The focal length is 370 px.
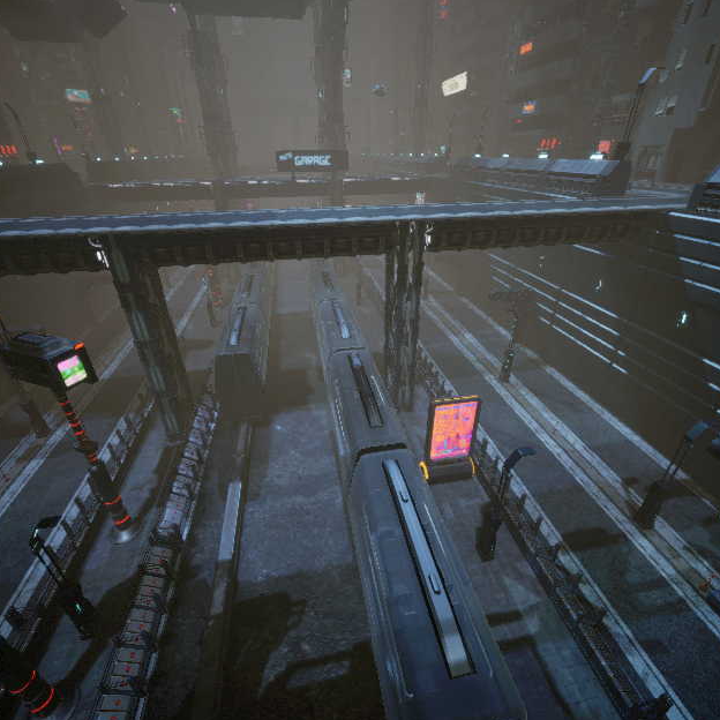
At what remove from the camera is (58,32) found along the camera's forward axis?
38523 millimetres

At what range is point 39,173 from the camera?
105 feet

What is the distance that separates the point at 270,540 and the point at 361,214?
16184mm

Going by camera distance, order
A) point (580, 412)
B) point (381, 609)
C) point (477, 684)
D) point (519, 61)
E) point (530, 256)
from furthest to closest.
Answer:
1. point (519, 61)
2. point (530, 256)
3. point (580, 412)
4. point (381, 609)
5. point (477, 684)

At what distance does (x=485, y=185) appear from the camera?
116 ft

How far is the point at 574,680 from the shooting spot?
11.8 metres

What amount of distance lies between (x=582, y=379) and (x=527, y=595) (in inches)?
659

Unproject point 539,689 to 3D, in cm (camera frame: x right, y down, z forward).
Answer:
(561, 1030, 1165)

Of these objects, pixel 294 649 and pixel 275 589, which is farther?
pixel 275 589

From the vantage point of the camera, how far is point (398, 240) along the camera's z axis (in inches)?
765

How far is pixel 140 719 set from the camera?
11.2 meters

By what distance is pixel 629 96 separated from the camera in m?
33.2

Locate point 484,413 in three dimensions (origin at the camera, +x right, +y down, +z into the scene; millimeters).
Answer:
(7957, 3417, 23700)

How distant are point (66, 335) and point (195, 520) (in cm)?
2611

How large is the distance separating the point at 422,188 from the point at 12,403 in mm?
44707

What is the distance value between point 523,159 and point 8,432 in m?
42.0

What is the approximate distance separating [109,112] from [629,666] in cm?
7531

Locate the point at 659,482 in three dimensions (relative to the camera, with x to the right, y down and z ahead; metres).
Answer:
(12.55, 5.13, 15.49)

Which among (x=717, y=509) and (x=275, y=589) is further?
(x=717, y=509)

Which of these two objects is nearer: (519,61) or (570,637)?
(570,637)

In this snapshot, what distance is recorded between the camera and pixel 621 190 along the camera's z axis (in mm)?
23322

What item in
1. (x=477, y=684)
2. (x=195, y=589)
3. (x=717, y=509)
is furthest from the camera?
(x=717, y=509)

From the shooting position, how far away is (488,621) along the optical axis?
1333 centimetres
